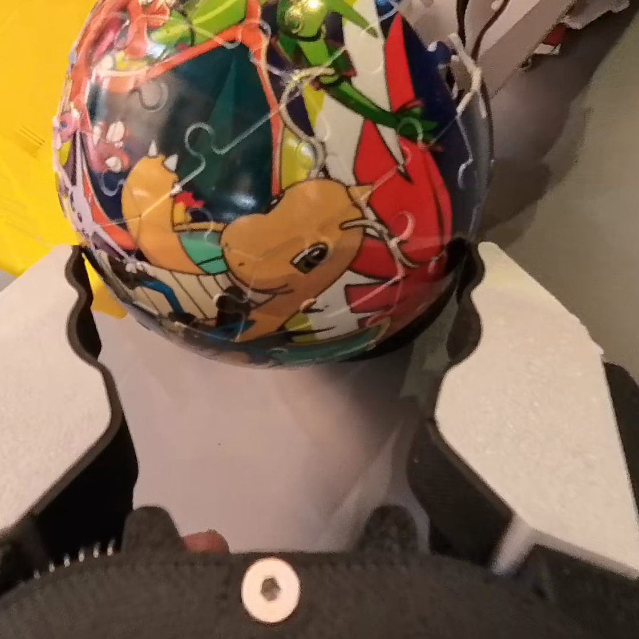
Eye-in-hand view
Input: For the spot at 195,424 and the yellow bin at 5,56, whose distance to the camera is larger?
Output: The yellow bin at 5,56 is further away.
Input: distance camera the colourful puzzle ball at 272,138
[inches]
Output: Looks like 3.3 inches.
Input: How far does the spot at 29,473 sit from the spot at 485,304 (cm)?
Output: Estimated: 8.7 centimeters.
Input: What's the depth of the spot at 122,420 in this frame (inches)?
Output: About 2.8 inches.
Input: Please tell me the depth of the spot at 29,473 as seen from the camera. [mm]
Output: The spot at 29,473 sits about 63 millimeters away.
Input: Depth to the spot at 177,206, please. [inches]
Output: Close to 3.5 inches.
